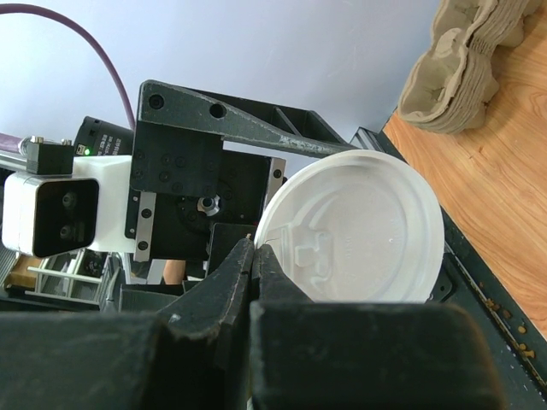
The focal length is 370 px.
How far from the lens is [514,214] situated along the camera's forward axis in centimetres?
40.7

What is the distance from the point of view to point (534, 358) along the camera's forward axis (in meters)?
0.368

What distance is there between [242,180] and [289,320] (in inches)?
8.25

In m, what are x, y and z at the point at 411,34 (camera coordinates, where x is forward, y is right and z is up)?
(0.650, 0.246, 0.304)

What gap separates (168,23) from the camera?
59.6 centimetres

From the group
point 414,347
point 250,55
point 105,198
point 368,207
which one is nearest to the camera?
point 414,347

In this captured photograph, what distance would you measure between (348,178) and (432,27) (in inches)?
17.67

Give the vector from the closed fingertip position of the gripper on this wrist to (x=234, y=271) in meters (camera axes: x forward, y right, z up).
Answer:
(-0.043, -0.004, -0.002)

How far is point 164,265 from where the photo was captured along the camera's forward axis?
9.31 inches

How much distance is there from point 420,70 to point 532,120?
15.5 centimetres

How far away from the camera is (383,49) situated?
0.663m

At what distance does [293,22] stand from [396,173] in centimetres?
54.9

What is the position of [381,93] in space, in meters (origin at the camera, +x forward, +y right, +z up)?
(0.715, 0.211, 0.218)

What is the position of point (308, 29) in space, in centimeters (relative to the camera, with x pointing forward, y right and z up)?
(62.7, 5.9, 30.2)

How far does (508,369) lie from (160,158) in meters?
0.394

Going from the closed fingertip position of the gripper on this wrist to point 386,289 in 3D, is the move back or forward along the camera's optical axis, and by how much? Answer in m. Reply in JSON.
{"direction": "forward", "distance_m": 0.022}

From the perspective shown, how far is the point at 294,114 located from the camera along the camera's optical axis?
21.9 cm

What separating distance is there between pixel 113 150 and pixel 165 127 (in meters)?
0.086

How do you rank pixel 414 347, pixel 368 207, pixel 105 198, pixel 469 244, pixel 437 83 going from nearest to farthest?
pixel 414 347 < pixel 368 207 < pixel 105 198 < pixel 469 244 < pixel 437 83

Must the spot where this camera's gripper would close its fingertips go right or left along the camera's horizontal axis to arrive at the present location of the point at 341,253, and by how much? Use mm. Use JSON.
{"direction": "right", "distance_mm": 37}

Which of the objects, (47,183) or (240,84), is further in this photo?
(240,84)

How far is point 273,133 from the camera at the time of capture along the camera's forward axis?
0.579 feet

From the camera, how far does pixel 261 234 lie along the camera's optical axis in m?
0.142

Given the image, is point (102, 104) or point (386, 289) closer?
point (386, 289)

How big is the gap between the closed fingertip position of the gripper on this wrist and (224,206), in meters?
0.095

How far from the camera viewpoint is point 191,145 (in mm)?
212
